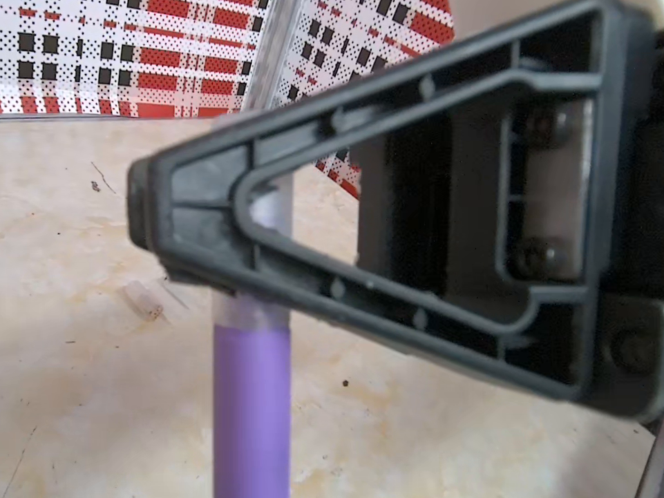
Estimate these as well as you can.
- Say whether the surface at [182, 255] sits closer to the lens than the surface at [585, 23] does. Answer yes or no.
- Yes
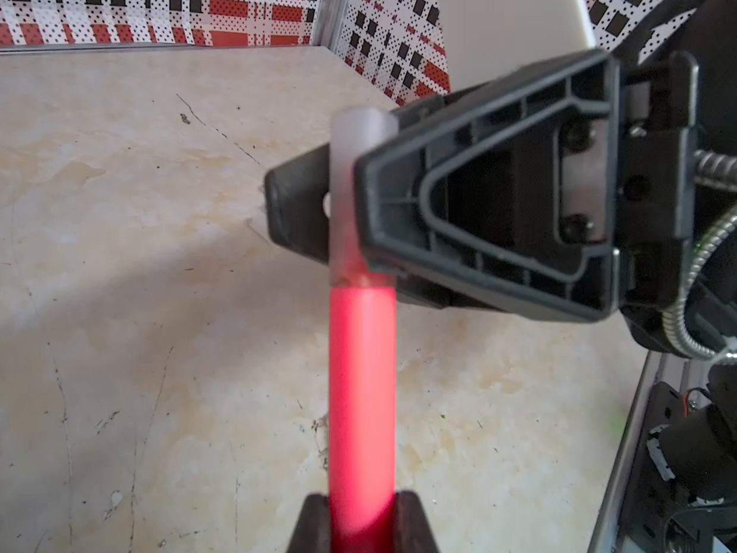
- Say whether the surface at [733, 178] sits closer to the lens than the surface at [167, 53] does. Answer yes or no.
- Yes
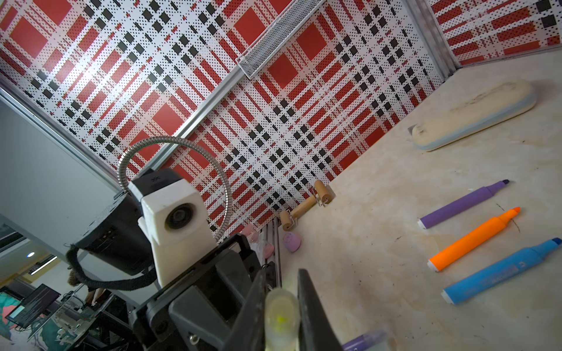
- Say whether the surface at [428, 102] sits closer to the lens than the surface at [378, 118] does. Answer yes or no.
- Yes
